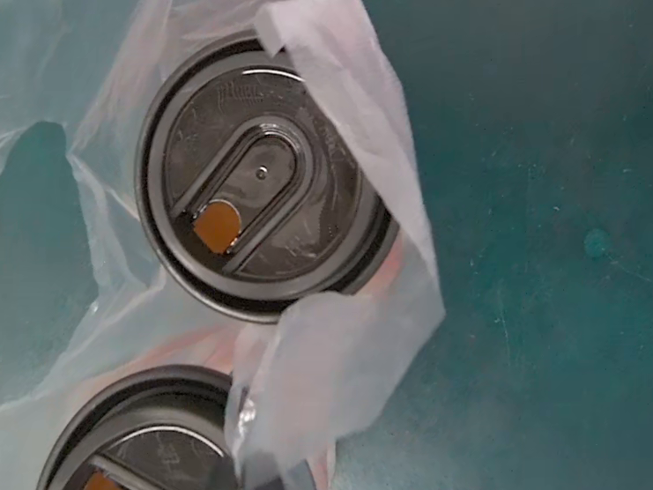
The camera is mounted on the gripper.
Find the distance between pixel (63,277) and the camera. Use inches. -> 14.4
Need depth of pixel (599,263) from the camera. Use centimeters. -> 36.4
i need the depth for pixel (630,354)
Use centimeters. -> 35.9
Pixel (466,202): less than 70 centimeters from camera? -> Yes.
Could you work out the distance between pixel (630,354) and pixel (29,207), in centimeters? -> 36.4
